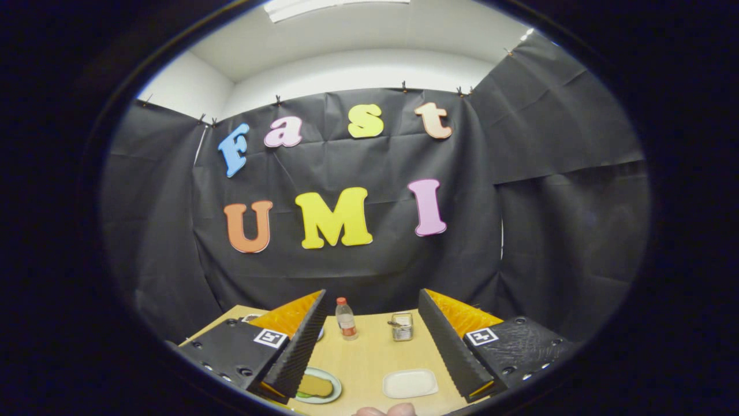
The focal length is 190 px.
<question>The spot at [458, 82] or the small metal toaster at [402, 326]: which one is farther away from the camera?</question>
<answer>The spot at [458, 82]</answer>
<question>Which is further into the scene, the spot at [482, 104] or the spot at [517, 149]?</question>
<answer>The spot at [482, 104]</answer>
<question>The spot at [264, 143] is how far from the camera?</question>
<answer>86.0 cm</answer>
